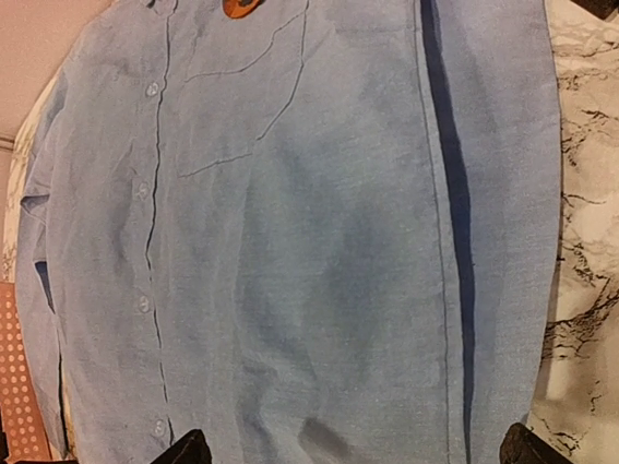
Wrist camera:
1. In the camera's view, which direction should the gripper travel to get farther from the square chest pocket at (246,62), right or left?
Right.
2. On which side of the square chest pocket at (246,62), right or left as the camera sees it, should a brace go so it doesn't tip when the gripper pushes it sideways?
Left.
